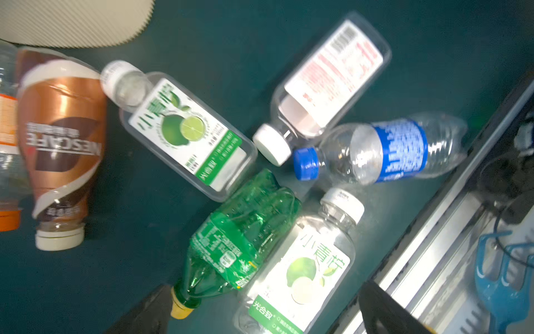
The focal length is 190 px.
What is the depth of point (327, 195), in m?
0.193
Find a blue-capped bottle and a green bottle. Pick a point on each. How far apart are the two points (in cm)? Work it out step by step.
Blue-capped bottle: pixel (364, 153), depth ≈ 16.8 cm
Green bottle: pixel (234, 240), depth ≈ 17.0 cm
Offset across the image ≈ 13.8 cm
Depth offset = 17.0 − 16.8 = 0.2 cm
Distance = √(offset across the image² + depth offset²) = √(13.8² + 0.2²) = 13.8 cm
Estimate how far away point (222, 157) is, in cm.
17.4
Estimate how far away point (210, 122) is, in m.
0.176
